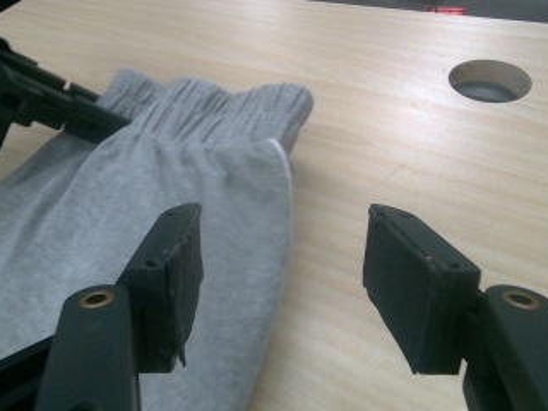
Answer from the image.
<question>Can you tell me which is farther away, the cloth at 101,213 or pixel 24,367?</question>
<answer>The cloth at 101,213</answer>
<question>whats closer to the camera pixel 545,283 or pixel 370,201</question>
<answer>Pixel 545,283</answer>
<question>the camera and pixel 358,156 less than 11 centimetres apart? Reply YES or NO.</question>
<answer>NO</answer>
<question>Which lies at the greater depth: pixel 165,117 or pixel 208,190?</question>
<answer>Pixel 165,117</answer>
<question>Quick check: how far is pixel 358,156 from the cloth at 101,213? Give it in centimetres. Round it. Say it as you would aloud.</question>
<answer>Sixteen centimetres</answer>
